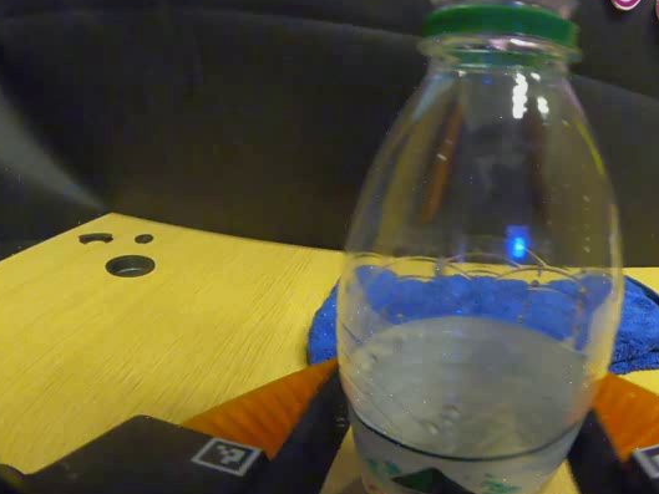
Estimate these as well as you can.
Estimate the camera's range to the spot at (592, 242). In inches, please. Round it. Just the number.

3

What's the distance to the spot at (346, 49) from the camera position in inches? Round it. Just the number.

12

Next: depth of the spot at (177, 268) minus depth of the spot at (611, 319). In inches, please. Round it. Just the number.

13

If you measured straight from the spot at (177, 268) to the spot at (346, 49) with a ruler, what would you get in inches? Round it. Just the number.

11

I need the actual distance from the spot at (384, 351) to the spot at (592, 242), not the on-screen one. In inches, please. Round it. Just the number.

2

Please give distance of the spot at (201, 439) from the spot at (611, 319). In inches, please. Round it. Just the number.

4

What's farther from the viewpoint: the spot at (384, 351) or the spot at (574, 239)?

spot at (384, 351)

